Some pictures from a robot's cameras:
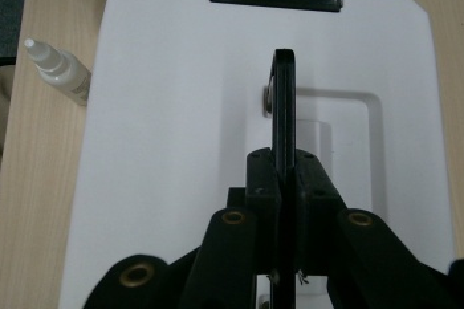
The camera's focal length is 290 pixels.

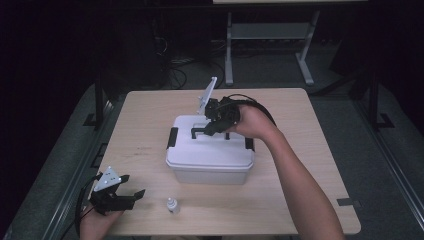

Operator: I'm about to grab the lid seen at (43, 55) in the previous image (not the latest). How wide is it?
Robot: Looks like 16 millimetres.
